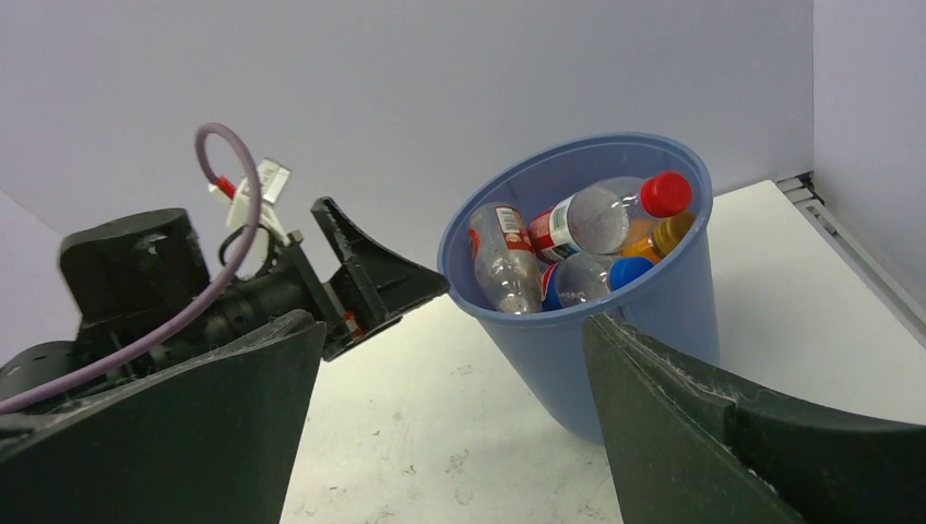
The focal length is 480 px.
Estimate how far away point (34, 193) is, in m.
0.79
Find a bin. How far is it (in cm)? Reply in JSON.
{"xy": [664, 302], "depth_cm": 35.3}
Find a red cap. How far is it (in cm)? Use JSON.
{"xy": [666, 188], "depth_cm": 33.6}
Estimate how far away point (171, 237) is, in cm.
27.0
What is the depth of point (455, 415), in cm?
65.8
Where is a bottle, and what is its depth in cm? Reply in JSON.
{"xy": [586, 223], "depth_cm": 42.5}
